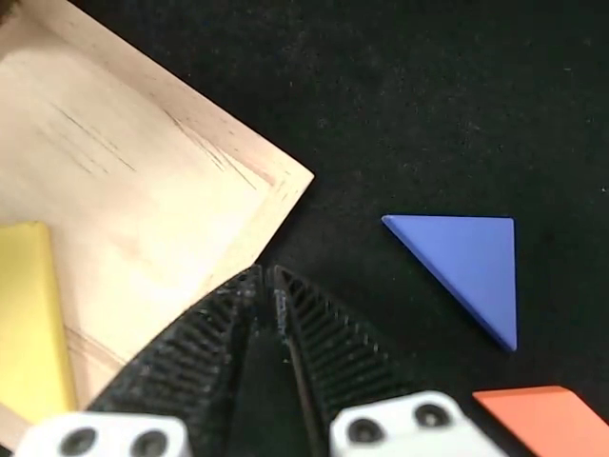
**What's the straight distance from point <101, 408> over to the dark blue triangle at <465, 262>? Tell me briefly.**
The Euclidean distance from point <101, 408> to the dark blue triangle at <465, 262> measures 12.2cm.

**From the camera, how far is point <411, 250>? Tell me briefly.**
Looking through the camera, point <411, 250> is about 15.9cm away.

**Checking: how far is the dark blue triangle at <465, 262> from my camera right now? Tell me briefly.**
The dark blue triangle at <465, 262> is at a depth of 15.3cm.

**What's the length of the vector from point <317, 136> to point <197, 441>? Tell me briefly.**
As the crow flies, point <317, 136> to point <197, 441> is 11.1cm.

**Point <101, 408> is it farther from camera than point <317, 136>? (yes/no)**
no

